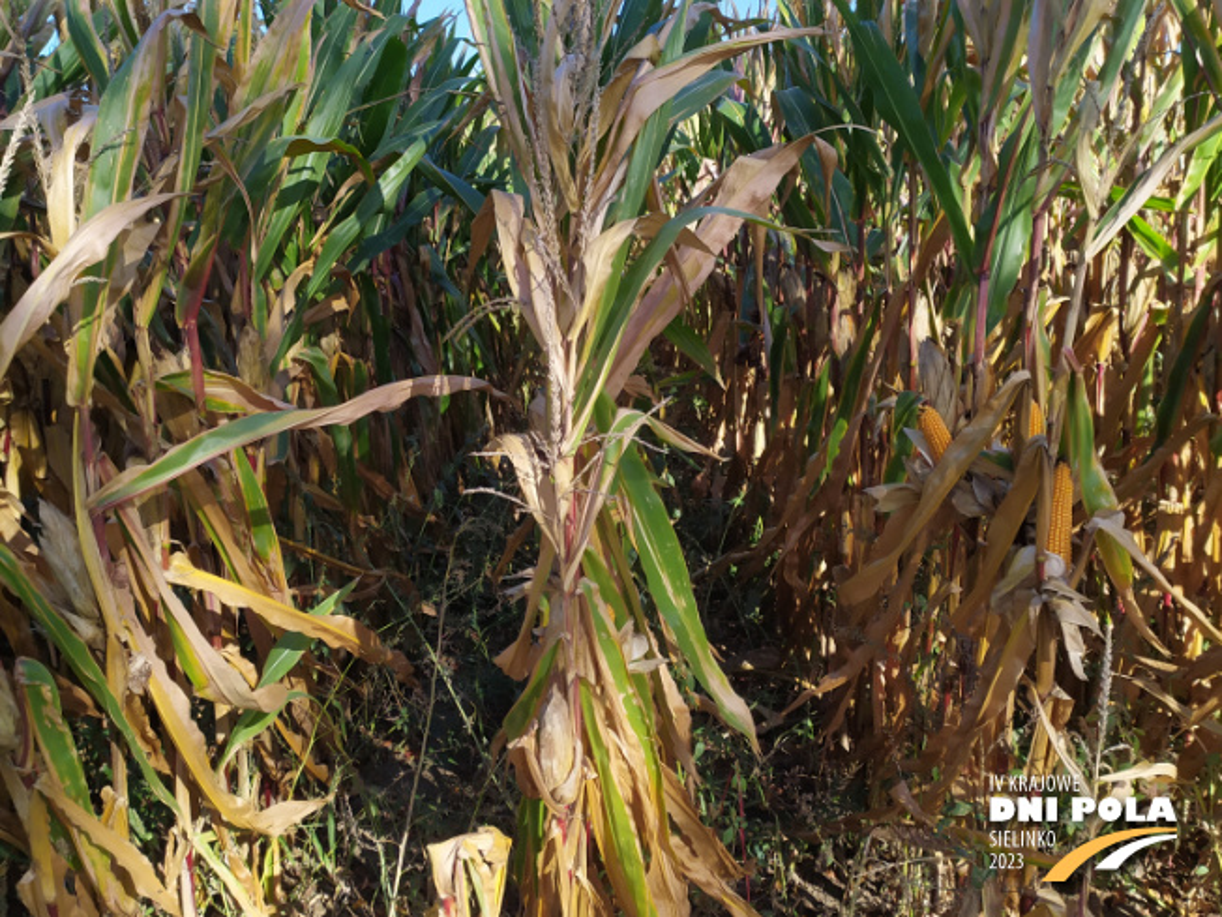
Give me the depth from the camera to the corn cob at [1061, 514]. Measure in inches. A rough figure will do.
79 inches.
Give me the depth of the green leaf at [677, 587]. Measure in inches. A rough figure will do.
77 inches.
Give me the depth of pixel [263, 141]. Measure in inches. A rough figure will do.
82 inches.
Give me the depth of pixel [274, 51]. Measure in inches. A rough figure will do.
81 inches.
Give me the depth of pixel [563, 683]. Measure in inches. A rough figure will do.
75 inches.
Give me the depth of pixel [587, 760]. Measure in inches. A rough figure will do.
78 inches.
